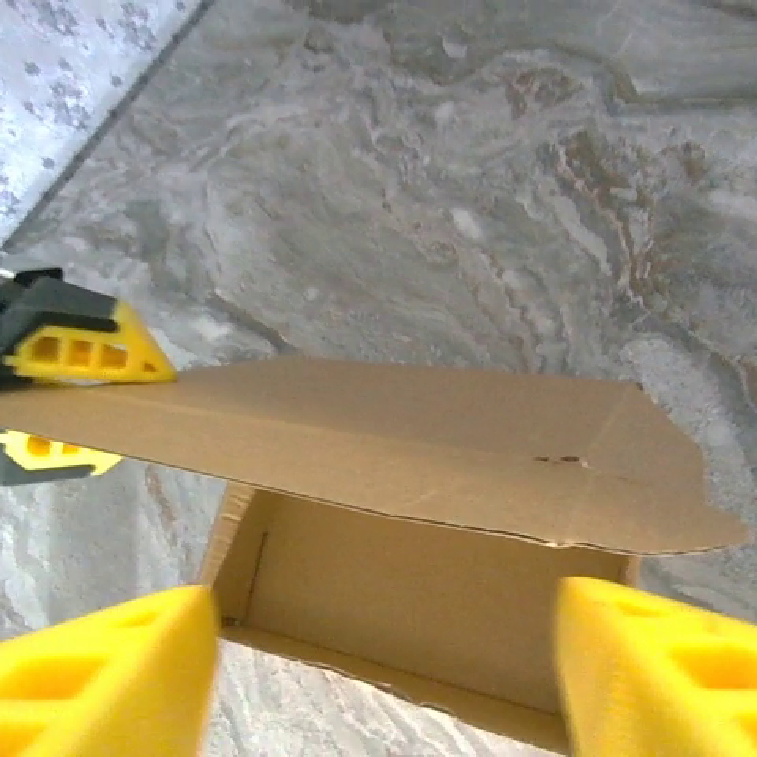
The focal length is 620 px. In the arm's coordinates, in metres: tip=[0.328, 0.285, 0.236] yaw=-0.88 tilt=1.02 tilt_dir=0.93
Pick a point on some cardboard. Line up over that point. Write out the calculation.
Cardboard: at (464, 511)
Going straight down, the gripper lands at: (567, 695)
Offset right in the image ≈ 0.005 m, ignoring height (the point only appears left of the landing spot because of the viewpoint)
Offset up in the image ≈ 0.025 m
Image right, in the arm's axes = (cos(yaw), sin(yaw)) = (cos(-0.88), sin(-0.88)) = (0.637, -0.771)
Image up, in the arm's axes = (-sin(yaw), cos(yaw)) = (0.771, 0.637)
Move = offset right × image right + offset up × image up = 0.005 × (0.637, -0.771) + 0.025 × (0.771, 0.637) = (0.022, 0.012) m
New position = tip + move = (0.328, 0.285) + (0.022, 0.012) = (0.350, 0.297) m
Distance to move = √(0.022² + 0.012²) = 0.025 m
Already lined up (within 0.02 m)? 0.025 ≥ 0.02, so no
